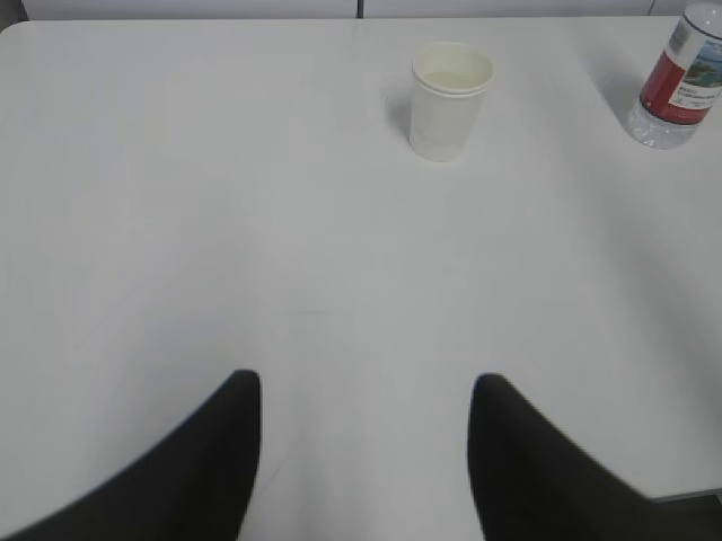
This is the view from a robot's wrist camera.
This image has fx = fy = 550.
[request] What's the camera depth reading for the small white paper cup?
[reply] Around 46 cm.
